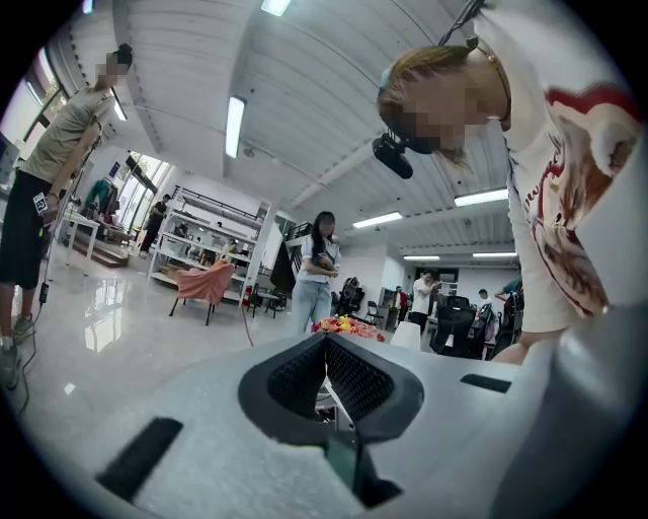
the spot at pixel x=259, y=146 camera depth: 2.20 meters.
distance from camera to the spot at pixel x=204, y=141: 2.06 meters.
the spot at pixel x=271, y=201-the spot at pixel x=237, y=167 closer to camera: The spot at pixel x=237, y=167.
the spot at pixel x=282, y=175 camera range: 3.01 meters.
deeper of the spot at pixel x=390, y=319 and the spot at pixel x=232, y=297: The spot at pixel x=390, y=319.
